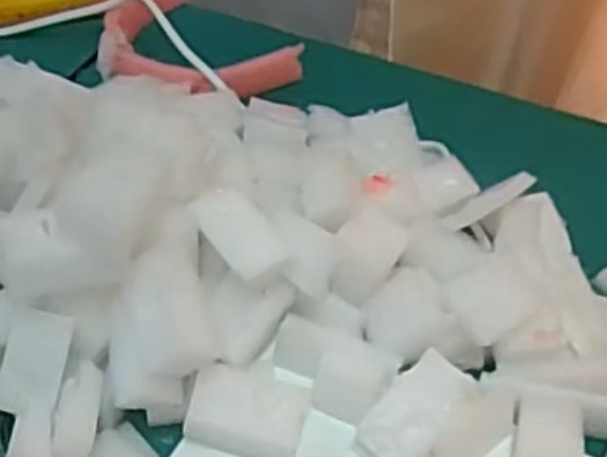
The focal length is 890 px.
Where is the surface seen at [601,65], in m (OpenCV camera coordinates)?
(0.187, -0.100, 0.611)

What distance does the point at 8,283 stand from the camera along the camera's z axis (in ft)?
1.27

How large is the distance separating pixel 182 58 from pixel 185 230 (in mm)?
233

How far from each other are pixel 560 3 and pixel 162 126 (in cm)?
38.1

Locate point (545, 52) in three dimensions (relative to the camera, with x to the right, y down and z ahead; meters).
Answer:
(0.176, -0.126, 0.707)

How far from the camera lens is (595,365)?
436 mm

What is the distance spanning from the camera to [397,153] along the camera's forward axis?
50.8 cm

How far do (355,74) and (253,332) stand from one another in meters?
0.31

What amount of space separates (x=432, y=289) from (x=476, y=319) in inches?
1.03

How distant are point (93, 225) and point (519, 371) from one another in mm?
212

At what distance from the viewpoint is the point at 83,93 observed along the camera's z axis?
1.397 ft

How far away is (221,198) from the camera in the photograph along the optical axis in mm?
429

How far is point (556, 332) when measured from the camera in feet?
1.39

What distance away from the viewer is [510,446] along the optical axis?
40.9cm

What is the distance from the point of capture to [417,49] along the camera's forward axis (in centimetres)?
72.9

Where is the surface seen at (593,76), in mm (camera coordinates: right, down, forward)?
(185, -95, 619)

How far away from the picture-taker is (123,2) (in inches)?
24.82
